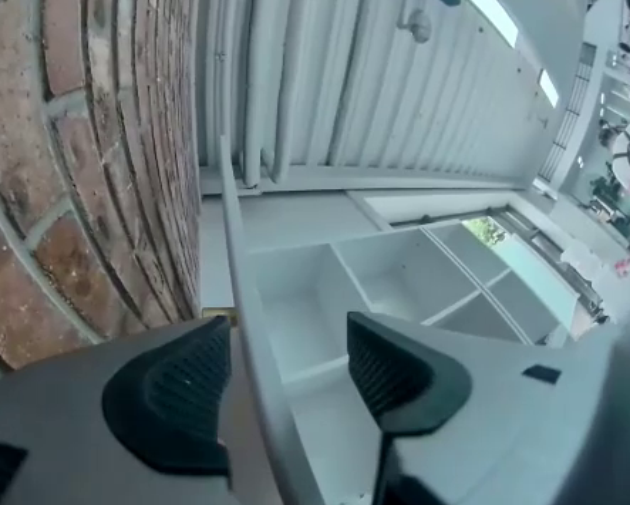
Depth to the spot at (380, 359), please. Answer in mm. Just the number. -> 77
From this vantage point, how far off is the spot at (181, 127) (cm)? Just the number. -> 48.6
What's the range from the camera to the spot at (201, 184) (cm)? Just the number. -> 110.9
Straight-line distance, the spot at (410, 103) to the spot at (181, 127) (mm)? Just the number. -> 1766
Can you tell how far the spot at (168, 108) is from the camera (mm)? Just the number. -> 330
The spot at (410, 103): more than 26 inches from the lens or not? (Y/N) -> Y
